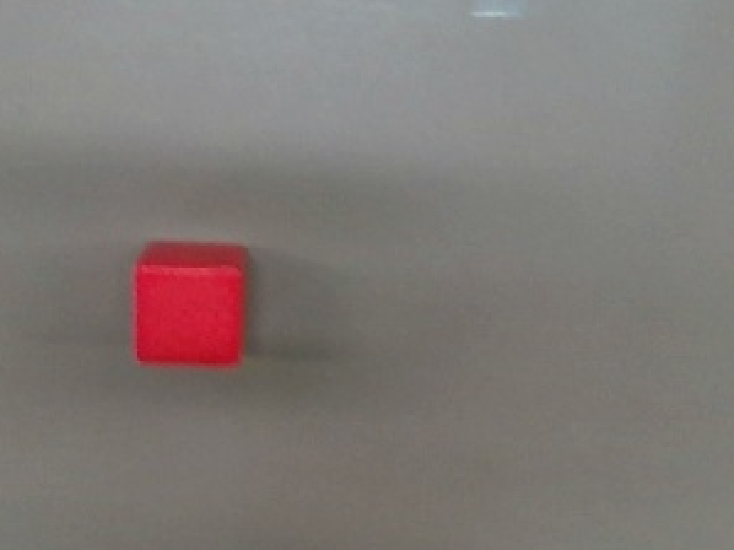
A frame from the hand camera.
From where this photo was taken, how far away is the surface at (8, 499)? 50.0 centimeters.
From where this photo was taken, how far away is the surface at (187, 335)? 43.2 centimeters.
From where this photo was taken, how far away is the surface at (686, 180)? 48.8 centimeters.
From where this photo was taken, how far away is the surface at (639, 40)? 46.8 centimeters.
From where this photo was taken, how far away is the surface at (592, 497)? 52.9 centimeters.
From where this photo was taken, how far away is the surface at (298, 173)? 46.9 centimeters.
Could you estimate how far the surface at (708, 143) is from the camera? 48.4 centimeters.
What's the distance between the surface at (592, 497) and the surface at (8, 499)? 31.7 centimeters.
